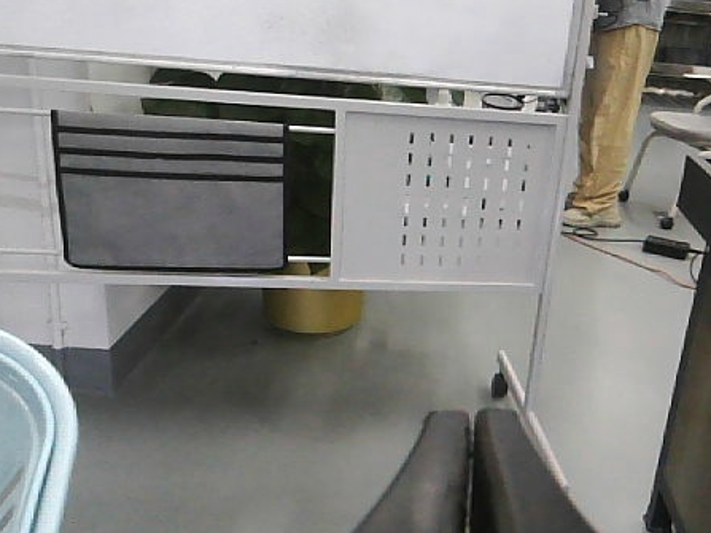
**Where is the light-blue basket left-right relative to the gripper fingers, and how far?
A: right 17.6 cm
B: left 17.6 cm**
B

**How far must I push the gripper forward so the fingertips line up with the light-blue basket?
A: 17.4 cm
B: 10.0 cm**
A

